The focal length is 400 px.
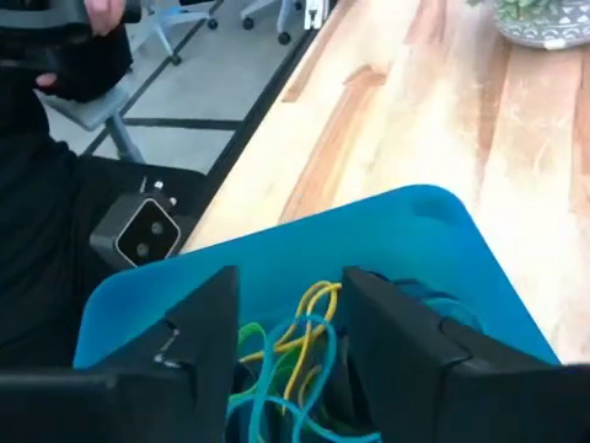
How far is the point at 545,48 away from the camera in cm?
31.5

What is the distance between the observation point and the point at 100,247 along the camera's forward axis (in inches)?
9.56

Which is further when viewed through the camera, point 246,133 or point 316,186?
point 246,133

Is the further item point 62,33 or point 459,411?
point 62,33

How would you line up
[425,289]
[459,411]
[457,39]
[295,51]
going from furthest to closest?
[295,51] → [457,39] → [425,289] → [459,411]

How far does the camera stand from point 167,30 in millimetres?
2615

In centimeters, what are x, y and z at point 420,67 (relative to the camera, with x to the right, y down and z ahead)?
(10.7, -13.3, 35.3)

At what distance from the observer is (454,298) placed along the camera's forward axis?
7.54 inches

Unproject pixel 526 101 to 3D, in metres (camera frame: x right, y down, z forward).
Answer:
(0.163, -0.085, 0.296)

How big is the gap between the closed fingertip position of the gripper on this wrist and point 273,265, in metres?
0.10

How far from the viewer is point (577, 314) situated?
0.20 metres

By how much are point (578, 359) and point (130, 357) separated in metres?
0.20

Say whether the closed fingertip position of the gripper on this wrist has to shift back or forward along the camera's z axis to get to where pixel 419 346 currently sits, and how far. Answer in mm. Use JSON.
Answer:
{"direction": "back", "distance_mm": 44}

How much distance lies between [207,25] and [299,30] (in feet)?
2.52

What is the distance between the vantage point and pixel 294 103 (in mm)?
370

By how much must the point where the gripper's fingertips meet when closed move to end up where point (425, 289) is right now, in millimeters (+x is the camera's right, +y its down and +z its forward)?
(62, 15, 92)

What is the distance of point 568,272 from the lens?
215mm

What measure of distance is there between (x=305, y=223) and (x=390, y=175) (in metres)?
0.12

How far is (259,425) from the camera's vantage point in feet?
0.59

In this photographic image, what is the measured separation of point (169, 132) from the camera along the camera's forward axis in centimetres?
187.3

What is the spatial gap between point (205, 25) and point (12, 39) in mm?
2537

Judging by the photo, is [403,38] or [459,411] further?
[403,38]

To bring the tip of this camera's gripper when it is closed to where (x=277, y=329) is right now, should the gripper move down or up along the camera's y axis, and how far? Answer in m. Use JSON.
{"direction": "down", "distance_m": 0.043}

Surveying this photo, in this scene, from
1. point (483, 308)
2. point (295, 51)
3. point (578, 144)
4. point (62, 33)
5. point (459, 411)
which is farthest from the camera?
point (295, 51)

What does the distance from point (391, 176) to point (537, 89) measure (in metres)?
0.12

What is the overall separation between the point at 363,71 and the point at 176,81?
2034 millimetres

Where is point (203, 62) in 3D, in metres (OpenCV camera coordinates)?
(-0.519, -0.899, 2.221)
